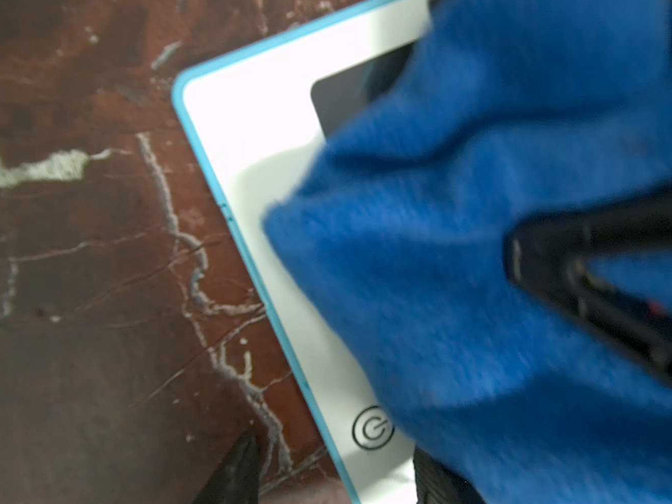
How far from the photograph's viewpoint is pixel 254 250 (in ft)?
0.290

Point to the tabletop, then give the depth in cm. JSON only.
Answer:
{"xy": [9, 264], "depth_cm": 8.1}

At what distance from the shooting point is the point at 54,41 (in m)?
0.076

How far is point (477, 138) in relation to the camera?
70 millimetres

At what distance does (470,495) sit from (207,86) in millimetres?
102

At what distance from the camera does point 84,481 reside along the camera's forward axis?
91mm

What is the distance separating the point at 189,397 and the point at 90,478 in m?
0.033

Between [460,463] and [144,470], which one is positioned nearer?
[460,463]

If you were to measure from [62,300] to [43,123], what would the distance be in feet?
0.127

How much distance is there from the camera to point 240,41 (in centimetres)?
8.1

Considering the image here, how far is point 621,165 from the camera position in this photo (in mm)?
65

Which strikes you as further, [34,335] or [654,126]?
[34,335]

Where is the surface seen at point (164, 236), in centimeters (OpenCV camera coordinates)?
(-4.2, -0.4, 8.5)

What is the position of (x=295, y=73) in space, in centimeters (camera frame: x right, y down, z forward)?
(-1.0, -4.0, 8.3)

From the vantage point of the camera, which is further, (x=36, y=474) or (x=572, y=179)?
(x=36, y=474)

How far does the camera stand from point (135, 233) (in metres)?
0.084

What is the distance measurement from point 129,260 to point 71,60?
0.143 ft

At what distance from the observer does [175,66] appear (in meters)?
0.080
